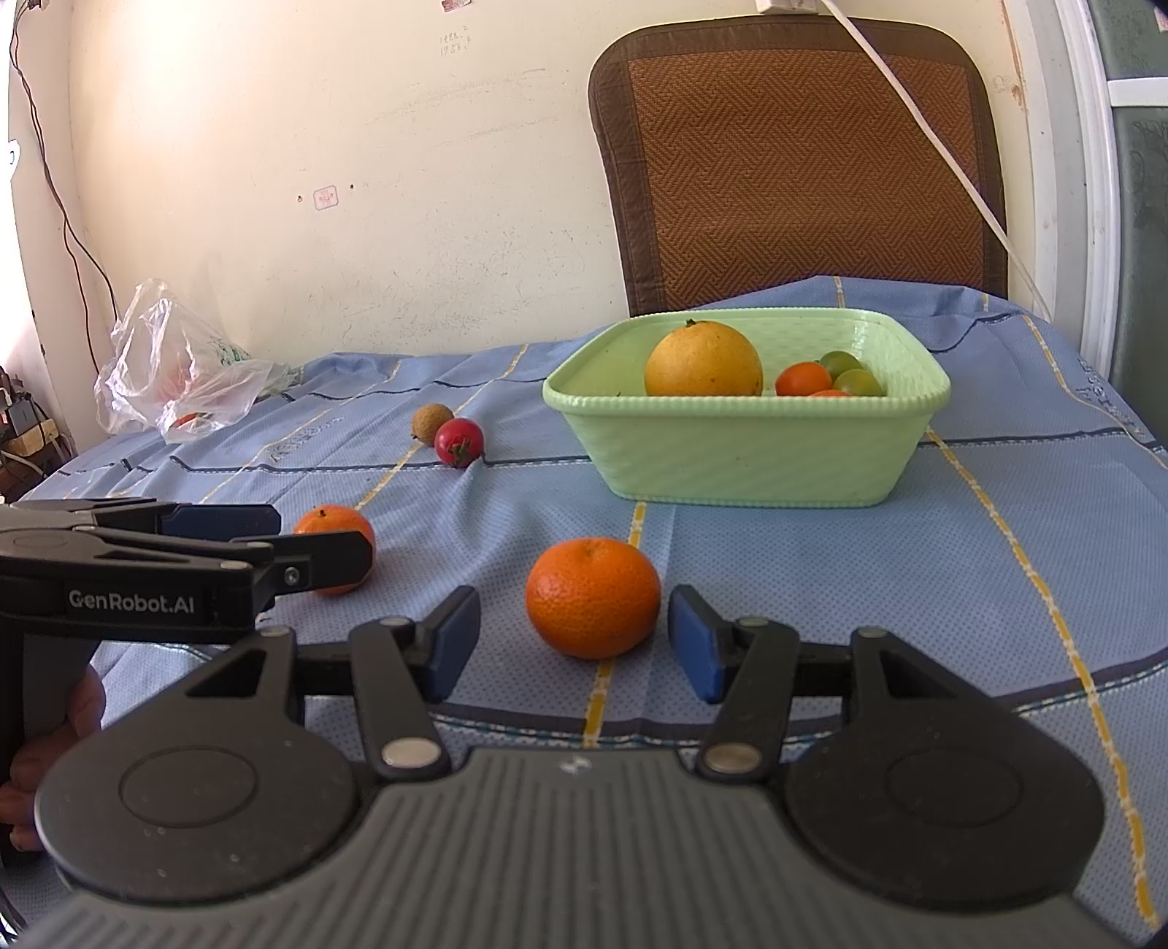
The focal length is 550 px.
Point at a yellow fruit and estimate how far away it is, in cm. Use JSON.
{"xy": [703, 357], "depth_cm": 25.7}
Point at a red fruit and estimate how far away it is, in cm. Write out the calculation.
Pixel: (460, 439)
Edge pixels: (439, 456), (479, 427)
Apparent size = √((479 − 439)² + (456 − 427)²) = 49 px
True size ≈ 2.7 cm
Depth = focal length × true size ÷ apparent size = 550 × 2.7 ÷ 49 = 30.3 cm
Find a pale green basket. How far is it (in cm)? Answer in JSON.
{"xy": [712, 450], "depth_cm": 20.4}
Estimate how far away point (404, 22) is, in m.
0.402
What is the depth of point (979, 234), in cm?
37.0
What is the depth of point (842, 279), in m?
0.423
